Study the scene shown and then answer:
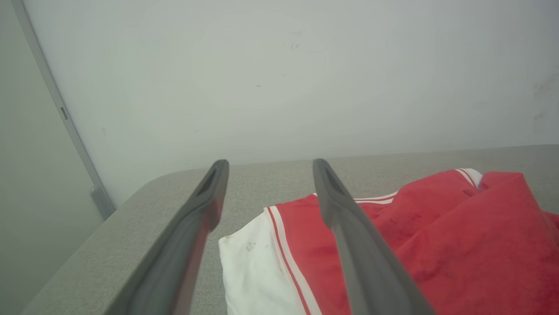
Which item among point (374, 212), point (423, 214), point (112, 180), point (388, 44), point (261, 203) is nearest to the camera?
point (423, 214)

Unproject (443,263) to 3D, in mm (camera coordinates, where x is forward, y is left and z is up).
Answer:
(203, -163, -111)

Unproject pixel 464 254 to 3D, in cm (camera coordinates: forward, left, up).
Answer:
(20.2, -18.5, -10.4)

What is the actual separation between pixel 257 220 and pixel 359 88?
0.48m

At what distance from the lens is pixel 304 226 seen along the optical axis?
0.28 meters

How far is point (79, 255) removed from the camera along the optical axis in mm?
311

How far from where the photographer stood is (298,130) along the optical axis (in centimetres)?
64.3

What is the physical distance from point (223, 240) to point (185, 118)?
0.48 m

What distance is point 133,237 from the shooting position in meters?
0.32

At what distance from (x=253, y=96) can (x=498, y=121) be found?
2.452 ft

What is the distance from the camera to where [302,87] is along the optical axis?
0.59 metres

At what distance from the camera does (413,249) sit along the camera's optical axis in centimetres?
21.8

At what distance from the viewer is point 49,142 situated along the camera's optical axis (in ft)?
1.88

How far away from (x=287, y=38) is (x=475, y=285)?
0.57 m

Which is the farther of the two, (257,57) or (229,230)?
(257,57)

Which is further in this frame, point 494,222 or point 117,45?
point 117,45

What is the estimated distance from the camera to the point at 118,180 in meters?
0.75

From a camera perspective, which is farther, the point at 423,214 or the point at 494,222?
the point at 423,214

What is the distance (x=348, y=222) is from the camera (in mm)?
70

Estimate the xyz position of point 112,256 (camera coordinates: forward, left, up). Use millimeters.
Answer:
(296, 240, -152)

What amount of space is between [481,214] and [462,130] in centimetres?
55.4

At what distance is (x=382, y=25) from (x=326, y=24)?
0.14 metres

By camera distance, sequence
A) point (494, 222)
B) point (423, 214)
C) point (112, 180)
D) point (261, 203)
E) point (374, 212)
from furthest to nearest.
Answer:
1. point (112, 180)
2. point (261, 203)
3. point (374, 212)
4. point (423, 214)
5. point (494, 222)
